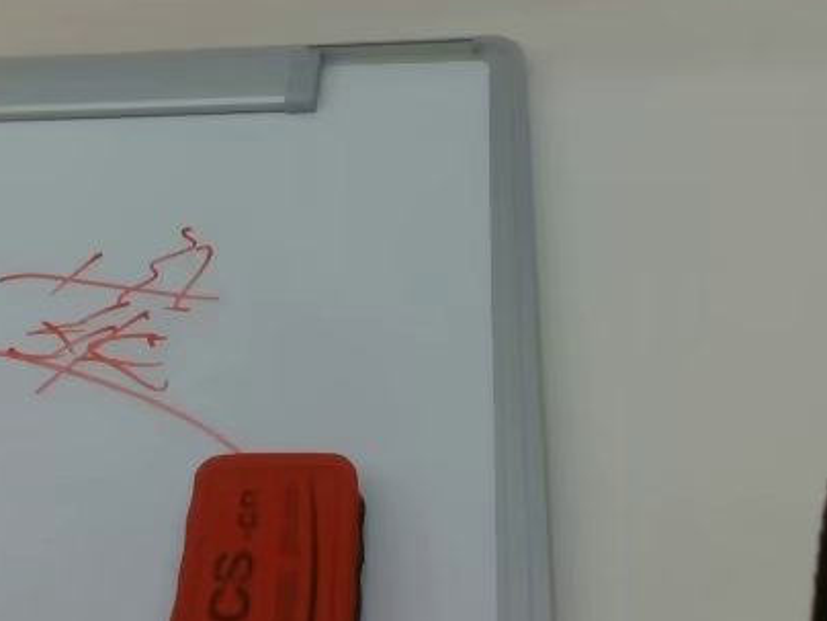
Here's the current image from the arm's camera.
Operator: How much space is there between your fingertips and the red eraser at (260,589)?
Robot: 27.4 cm
